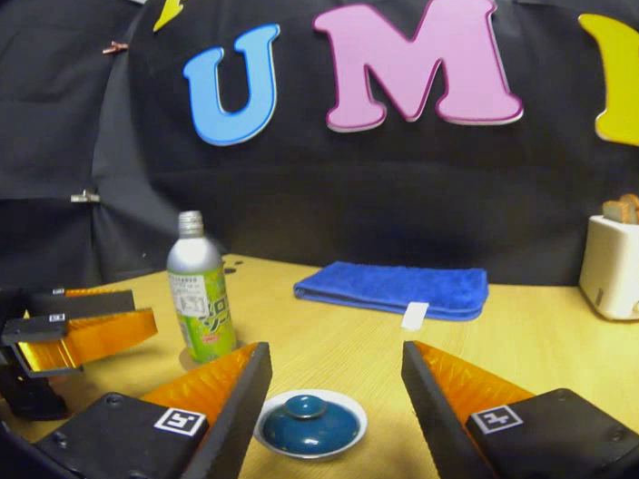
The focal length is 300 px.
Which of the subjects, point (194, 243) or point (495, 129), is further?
point (495, 129)

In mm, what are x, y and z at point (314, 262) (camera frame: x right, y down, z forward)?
(-14, 70, 780)

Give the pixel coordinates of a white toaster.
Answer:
(626, 268)

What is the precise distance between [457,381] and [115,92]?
1.620 m

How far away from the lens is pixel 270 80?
64.9 centimetres

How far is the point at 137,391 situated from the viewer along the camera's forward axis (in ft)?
0.897

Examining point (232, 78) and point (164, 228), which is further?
point (164, 228)

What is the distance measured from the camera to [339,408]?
165 millimetres

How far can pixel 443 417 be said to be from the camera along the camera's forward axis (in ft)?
0.246

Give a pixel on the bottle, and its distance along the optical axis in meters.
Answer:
(198, 289), 0.292 meters

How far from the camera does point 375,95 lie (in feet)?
1.761

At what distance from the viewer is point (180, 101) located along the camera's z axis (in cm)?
83.8

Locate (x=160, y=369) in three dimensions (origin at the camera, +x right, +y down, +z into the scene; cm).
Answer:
(-22.1, 20.6, 32.4)

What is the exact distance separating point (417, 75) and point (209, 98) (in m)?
0.628

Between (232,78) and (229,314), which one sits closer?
(229,314)

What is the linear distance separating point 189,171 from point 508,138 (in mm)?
929

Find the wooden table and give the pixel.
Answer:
(570, 363)

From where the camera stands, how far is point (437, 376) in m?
0.106

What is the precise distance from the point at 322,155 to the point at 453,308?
0.465 metres

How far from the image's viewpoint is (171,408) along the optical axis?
0.237ft

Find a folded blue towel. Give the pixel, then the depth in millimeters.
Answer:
(391, 289), 555 millimeters
